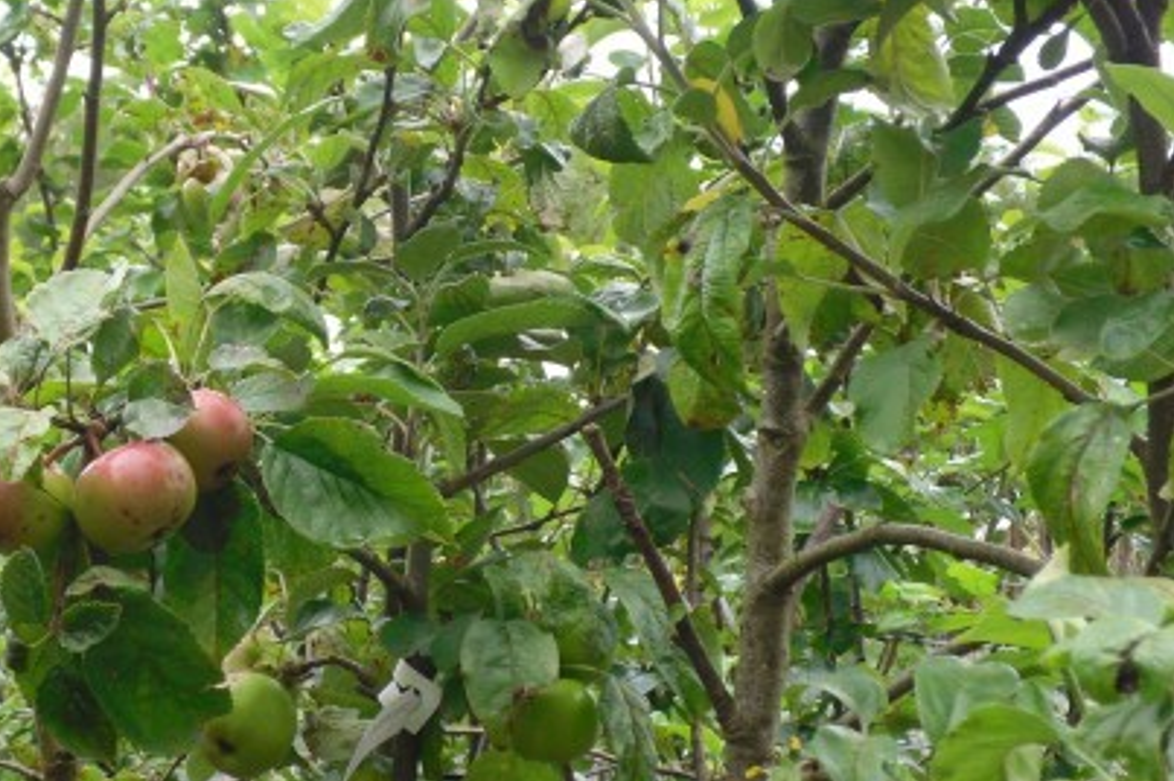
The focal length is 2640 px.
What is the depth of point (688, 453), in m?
1.72
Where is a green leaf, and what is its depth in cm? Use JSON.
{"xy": [348, 488], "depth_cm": 141.9}
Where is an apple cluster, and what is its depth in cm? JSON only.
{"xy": [112, 488], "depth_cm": 135.5}
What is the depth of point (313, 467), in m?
1.43
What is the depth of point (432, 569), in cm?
171.9
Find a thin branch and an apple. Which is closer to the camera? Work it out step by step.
Thin branch: pixel (901, 540), depth: about 152.0 cm
Apple: pixel (132, 496), depth: about 134.9 cm
Depths: 134.9 < 152.0
Closer to the camera: apple
